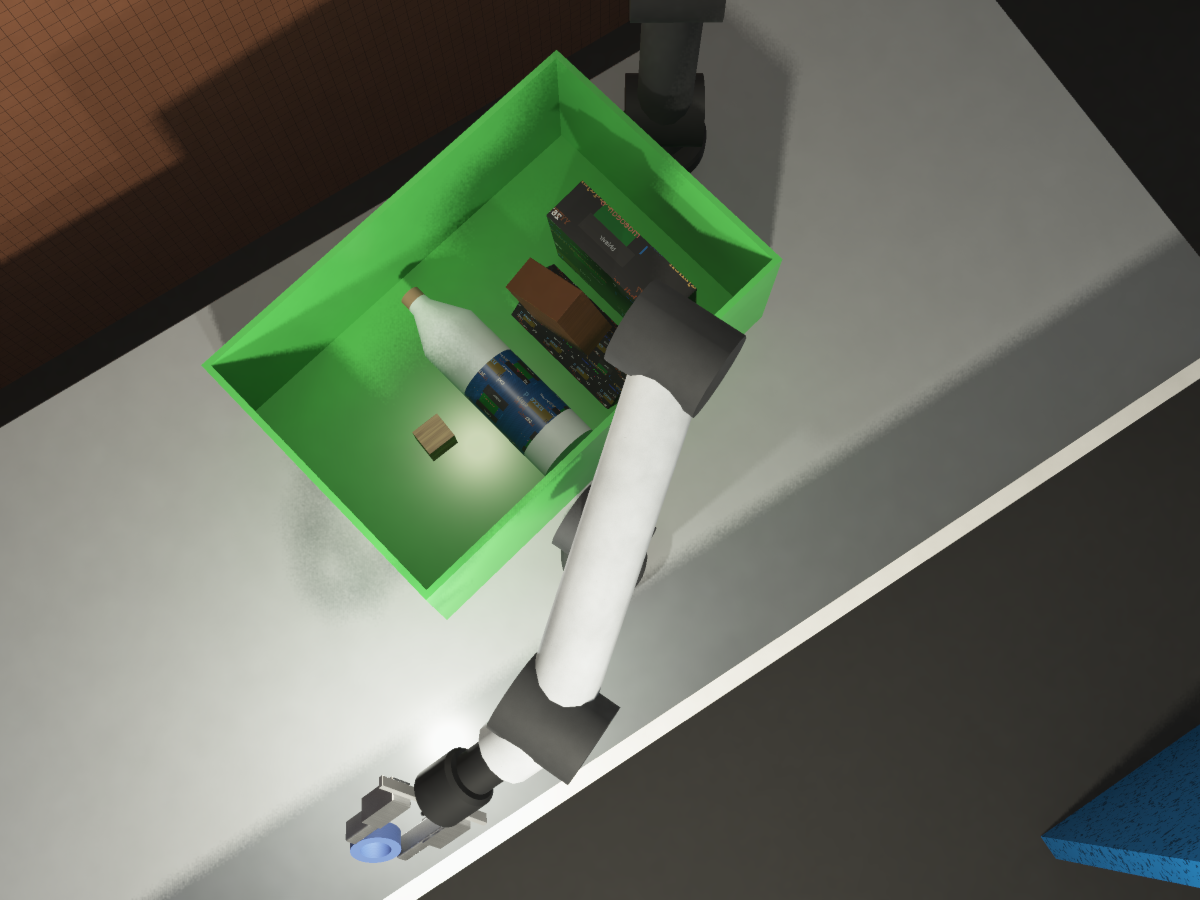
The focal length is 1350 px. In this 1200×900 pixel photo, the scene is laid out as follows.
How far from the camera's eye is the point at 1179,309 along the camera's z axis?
1.887 metres

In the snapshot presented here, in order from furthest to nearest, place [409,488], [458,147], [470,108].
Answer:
[470,108] > [409,488] > [458,147]

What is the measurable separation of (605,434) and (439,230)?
423mm

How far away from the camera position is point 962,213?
75.58 inches

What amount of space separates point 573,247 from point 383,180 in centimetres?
96.9

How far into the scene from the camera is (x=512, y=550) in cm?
177.0

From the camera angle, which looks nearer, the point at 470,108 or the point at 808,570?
the point at 808,570

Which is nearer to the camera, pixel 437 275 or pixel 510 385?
pixel 510 385

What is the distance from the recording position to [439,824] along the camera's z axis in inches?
52.41

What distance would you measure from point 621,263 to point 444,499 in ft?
1.306

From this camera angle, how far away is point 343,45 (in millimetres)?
2194

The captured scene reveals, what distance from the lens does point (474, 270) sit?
1898 mm

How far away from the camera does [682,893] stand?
91.22 inches

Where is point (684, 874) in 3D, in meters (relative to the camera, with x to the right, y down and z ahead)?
(0.145, 0.728, 2.324)

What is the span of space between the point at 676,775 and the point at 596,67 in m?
1.364

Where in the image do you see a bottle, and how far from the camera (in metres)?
(496, 381), 1.770 metres

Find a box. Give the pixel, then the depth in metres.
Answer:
[559, 306], 1.672 metres

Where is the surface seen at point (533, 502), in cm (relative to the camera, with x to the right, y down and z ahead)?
(-8.0, 6.3, 162.7)

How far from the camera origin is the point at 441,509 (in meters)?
1.820
